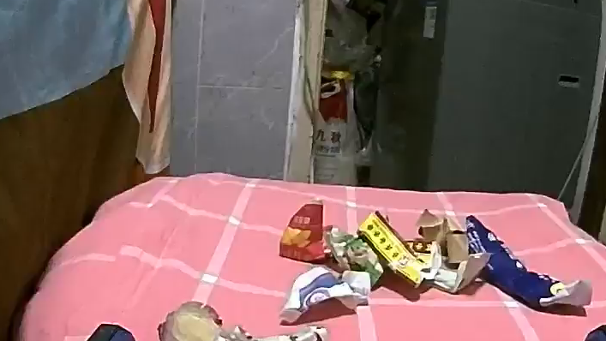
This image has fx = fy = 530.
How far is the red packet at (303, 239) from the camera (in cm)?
42.2
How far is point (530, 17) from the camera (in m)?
1.295
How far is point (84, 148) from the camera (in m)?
0.430
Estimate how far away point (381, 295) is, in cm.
36.8
